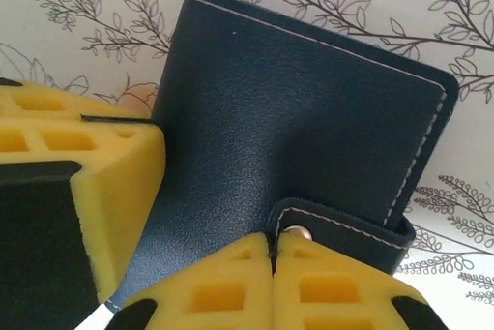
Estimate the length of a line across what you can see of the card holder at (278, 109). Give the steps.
Actual span ≈ 6.6 cm
Edge pixels: (166, 142), (402, 216)
Span in pixels = sqrt((402 - 166)^2 + (216 - 142)^2) = 247 px
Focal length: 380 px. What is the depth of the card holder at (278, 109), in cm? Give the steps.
Distance = focal length * actual span / span in pixels = 380 * 6.6 / 247 = 10.2 cm
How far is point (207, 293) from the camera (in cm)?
7.2
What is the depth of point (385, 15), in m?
0.105
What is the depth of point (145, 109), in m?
0.125
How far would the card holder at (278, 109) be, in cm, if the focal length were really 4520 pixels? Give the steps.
Distance = focal length * actual span / span in pixels = 4520 * 6.6 / 247 = 120.8 cm
